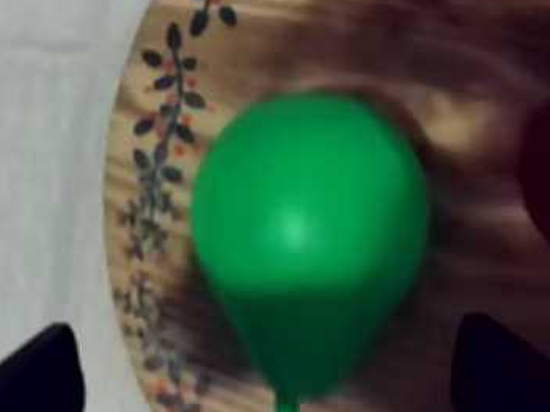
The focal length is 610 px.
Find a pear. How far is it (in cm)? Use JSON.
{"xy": [310, 231], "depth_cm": 13.5}
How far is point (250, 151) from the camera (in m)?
0.143
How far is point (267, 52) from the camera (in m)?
0.187
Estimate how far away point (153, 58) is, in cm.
19.2
